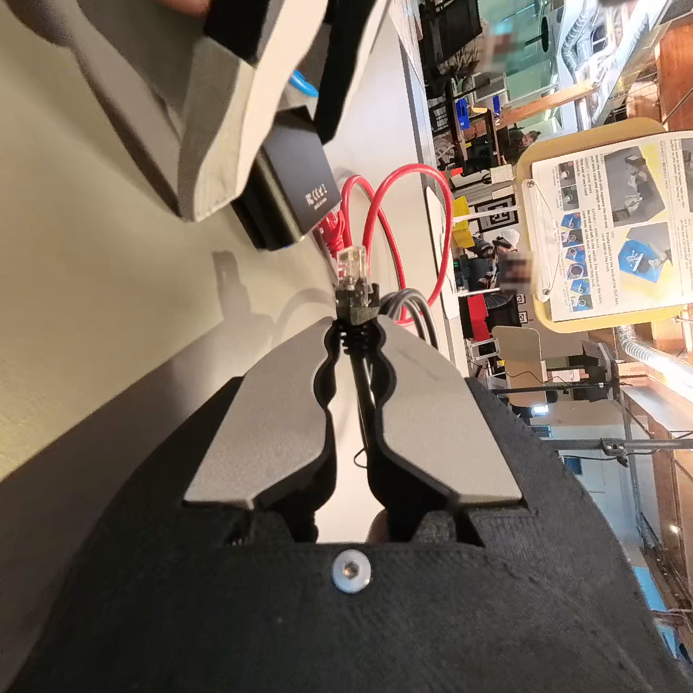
From the viewpoint of this photo, the surface at (x=487, y=373) is 220.0cm away.
Between the surface at (x=613, y=152) and the surface at (x=432, y=99), the one more in the foreground is the surface at (x=613, y=152).
The z-distance from the camera to the surface at (x=505, y=356) is 194.9cm.
Relative to the camera, the surface at (x=376, y=455) sits at a depth of 7.6cm.
The scene depth at the surface at (x=166, y=283) is 11.6cm.
